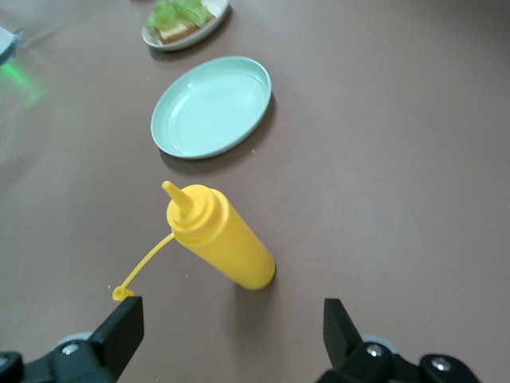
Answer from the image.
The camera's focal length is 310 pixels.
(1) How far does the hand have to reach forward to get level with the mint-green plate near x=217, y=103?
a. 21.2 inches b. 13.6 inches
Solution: b
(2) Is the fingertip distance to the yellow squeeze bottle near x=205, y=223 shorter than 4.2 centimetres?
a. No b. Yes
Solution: a
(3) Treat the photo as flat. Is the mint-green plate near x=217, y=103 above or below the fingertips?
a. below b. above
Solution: b
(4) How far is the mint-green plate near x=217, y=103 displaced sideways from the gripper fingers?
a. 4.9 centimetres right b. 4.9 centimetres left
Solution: b
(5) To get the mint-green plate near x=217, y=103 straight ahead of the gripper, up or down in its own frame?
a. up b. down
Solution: a
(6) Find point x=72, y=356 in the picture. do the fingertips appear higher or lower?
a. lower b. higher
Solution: b
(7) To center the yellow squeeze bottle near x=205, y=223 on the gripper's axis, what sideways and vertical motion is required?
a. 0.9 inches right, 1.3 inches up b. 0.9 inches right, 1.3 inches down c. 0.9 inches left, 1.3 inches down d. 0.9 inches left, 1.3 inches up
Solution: d
